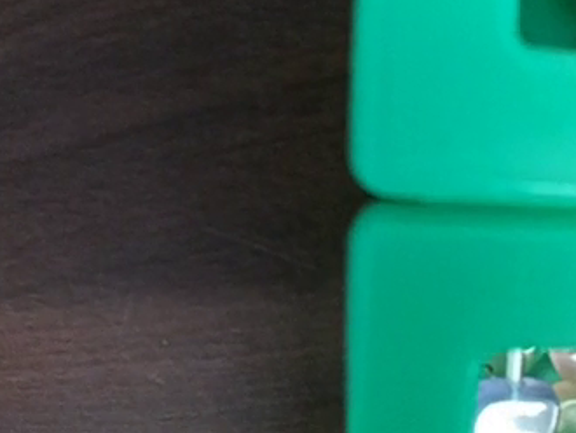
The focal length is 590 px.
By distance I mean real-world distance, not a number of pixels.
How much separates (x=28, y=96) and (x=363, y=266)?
10.4cm

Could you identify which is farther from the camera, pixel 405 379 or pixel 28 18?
pixel 28 18

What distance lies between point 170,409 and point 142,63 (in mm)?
83

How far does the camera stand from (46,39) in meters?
0.120

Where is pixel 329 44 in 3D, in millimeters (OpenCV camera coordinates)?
(8, -34, 112)

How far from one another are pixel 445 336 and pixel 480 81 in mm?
23

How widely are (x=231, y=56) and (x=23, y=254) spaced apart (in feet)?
0.232

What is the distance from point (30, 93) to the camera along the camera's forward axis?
124mm

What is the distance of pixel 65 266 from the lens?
13.4 cm

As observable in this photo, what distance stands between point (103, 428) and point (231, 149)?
0.084m

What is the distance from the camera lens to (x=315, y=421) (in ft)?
0.447

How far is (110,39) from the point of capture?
118mm

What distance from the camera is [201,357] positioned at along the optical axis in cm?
13.5

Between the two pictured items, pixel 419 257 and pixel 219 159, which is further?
pixel 219 159

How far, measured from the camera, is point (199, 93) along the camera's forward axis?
11.9 cm

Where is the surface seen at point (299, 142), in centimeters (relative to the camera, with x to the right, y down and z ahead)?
(0.2, -1.5, 11.8)

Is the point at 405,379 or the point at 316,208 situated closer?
the point at 405,379

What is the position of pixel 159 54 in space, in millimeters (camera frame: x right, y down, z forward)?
(-27, -33, 118)

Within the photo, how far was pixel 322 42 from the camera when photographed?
0.368 ft

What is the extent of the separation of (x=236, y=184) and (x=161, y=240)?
22 millimetres

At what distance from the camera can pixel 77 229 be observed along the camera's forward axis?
131mm
